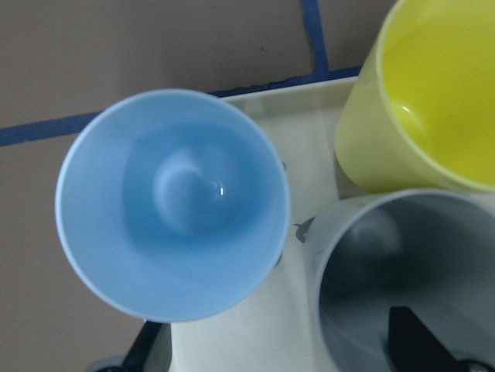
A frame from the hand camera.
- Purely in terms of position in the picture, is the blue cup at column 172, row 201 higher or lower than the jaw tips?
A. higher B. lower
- A
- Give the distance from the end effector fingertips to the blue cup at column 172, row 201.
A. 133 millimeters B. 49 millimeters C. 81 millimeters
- C
